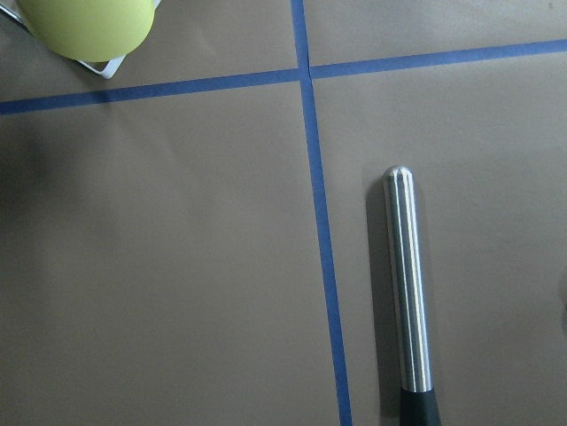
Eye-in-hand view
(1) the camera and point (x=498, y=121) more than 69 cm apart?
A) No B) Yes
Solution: A)
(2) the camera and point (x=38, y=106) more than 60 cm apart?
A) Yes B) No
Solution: B)
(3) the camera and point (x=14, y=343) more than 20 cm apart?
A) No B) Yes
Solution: B)
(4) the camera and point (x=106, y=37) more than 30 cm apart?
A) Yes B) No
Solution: B)
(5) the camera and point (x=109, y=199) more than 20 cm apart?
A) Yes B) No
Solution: A)
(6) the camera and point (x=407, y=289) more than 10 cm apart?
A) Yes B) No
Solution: A)
